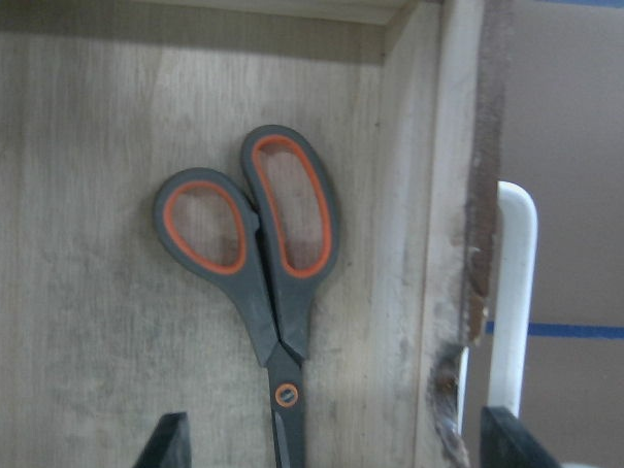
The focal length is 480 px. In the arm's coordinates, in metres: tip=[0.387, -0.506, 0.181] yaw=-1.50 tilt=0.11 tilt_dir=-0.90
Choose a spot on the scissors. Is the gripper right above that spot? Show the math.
Scissors: at (274, 306)
Going straight down, the gripper lands at: (310, 367)
Gap right in the picture ≈ -0.016 m
Gap up in the picture ≈ 0.030 m
Picture right, in the arm's axes = (cos(yaw), sin(yaw)) = (cos(-1.50), sin(-1.50)) = (0.071, -0.997)
Picture up, in the arm's axes = (-sin(yaw), cos(yaw)) = (0.997, 0.071)
Move = gap right × picture right + gap up × picture up = -0.016 × (0.071, -0.997) + 0.030 × (0.997, 0.071) = (0.029, 0.018) m
New position = tip + move = (0.387, -0.506) + (0.029, 0.018) = (0.416, -0.488) m
Length of the move = √(0.029² + 0.018²) = 0.034 m
Lined up (within 0.02 m)? 0.034 ≥ 0.02, so no
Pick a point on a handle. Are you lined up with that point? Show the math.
Handle: at (297, 283)
Going straight down, the gripper lands at: (310, 367)
Gap right in the picture ≈ -0.006 m
Gap up in the picture ≈ 0.041 m
Picture right, in the arm's axes = (cos(yaw), sin(yaw)) = (cos(-1.50), sin(-1.50)) = (0.071, -0.997)
Picture up, in the arm's axes = (-sin(yaw), cos(yaw)) = (0.997, 0.071)
Move = gap right × picture right + gap up × picture up = -0.006 × (0.071, -0.997) + 0.041 × (0.997, 0.071) = (0.040, 0.009) m
New position = tip + move = (0.387, -0.506) + (0.040, 0.009) = (0.427, -0.497) m
Length of the move = √(0.040² + 0.009²) = 0.041 m
Lined up (within 0.02 m)? 0.041 ≥ 0.02, so no
